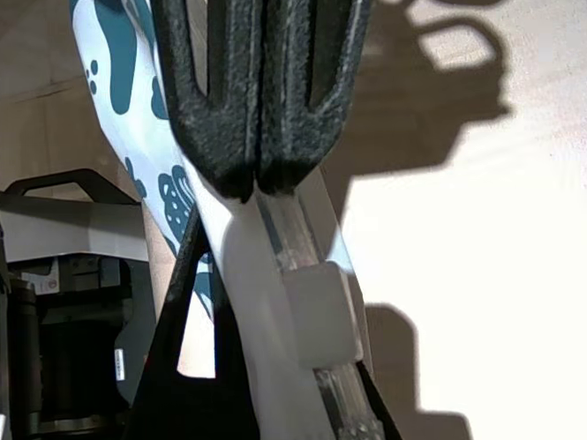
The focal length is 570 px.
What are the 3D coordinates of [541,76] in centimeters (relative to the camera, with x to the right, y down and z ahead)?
(10.0, -6.0, 25.8)

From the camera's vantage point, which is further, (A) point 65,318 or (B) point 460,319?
(A) point 65,318

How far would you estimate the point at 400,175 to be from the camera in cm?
25.2

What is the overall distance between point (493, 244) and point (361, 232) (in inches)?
1.99

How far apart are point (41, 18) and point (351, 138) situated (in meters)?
1.12

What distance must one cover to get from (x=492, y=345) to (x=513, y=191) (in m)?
0.06

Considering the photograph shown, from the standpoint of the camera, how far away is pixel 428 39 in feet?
0.87

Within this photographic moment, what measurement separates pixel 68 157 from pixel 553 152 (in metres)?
0.97

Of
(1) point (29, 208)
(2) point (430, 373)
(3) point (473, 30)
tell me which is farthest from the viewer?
(1) point (29, 208)

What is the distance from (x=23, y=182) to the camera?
82.8 cm

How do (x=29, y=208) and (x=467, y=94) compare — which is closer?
(x=467, y=94)

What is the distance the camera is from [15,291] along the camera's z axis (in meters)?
0.48

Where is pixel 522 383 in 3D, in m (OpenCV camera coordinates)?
(0.083, 0.061, 0.231)

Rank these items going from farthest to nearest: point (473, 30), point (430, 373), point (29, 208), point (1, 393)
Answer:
1. point (29, 208)
2. point (1, 393)
3. point (473, 30)
4. point (430, 373)

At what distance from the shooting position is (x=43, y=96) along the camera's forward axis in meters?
1.10

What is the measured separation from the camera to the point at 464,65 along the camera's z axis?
0.26 metres

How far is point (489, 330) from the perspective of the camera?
23.6 centimetres

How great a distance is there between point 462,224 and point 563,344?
0.06 metres

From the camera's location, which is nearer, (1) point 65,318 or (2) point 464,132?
(2) point 464,132

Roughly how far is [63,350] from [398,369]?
2.211 ft

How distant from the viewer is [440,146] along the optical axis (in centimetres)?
25.3

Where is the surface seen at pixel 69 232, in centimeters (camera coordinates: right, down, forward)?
(-32.2, 1.6, 78.3)

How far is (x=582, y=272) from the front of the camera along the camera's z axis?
0.24 m
